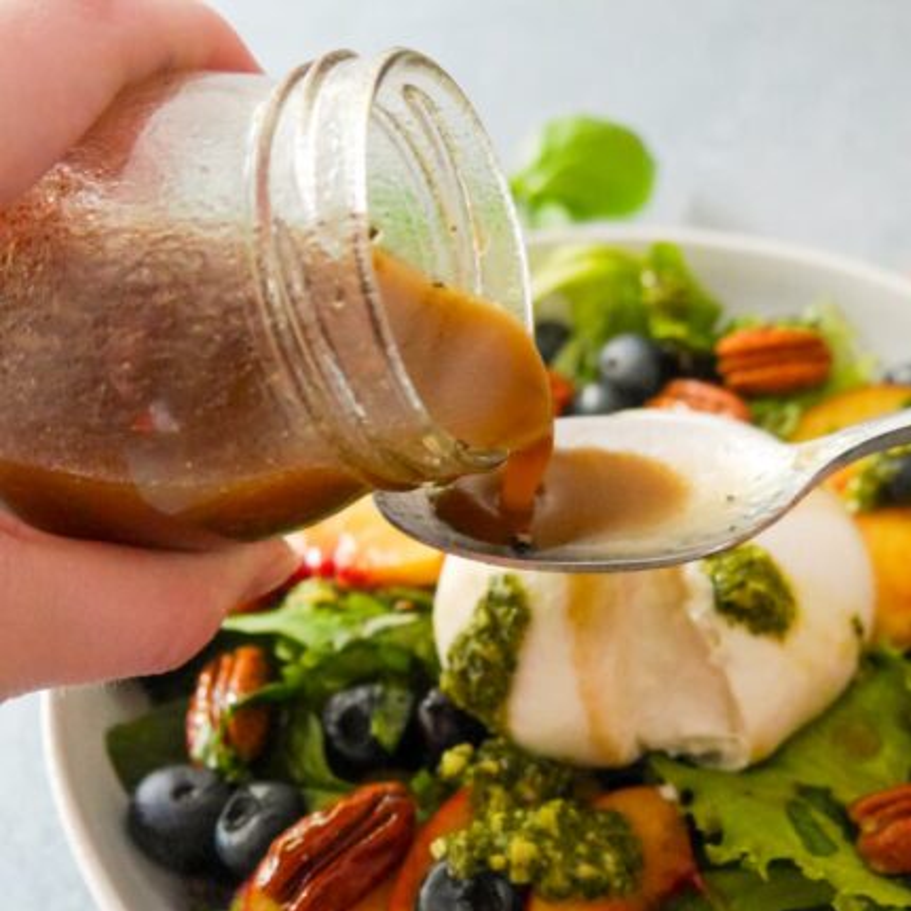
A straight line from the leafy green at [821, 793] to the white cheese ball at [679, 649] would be 1.3 in long.
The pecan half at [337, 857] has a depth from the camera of 14.3 in.
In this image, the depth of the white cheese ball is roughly 14.8 in.
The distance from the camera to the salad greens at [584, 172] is 20.1 in.
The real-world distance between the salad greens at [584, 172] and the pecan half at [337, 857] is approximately 8.0 in.
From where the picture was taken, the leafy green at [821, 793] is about 15.0 in away.
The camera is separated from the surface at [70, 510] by 11.9 in.
